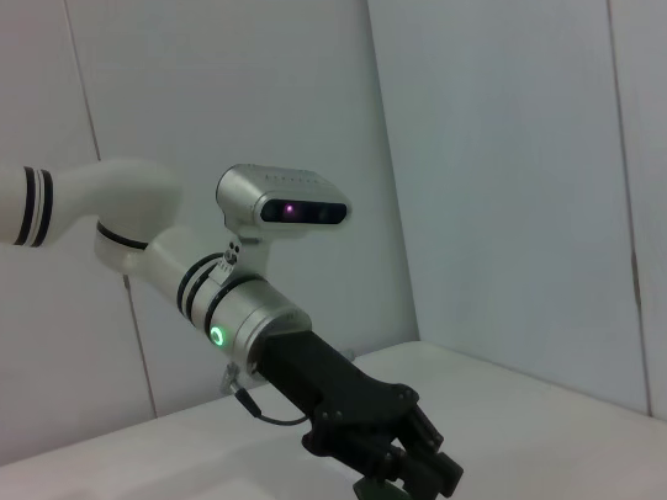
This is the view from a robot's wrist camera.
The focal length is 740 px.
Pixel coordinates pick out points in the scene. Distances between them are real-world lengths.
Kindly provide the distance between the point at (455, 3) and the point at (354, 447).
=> I'd say 0.556 meters.
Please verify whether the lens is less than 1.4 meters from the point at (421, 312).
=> Yes
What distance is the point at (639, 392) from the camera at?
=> The depth is 0.698 meters.
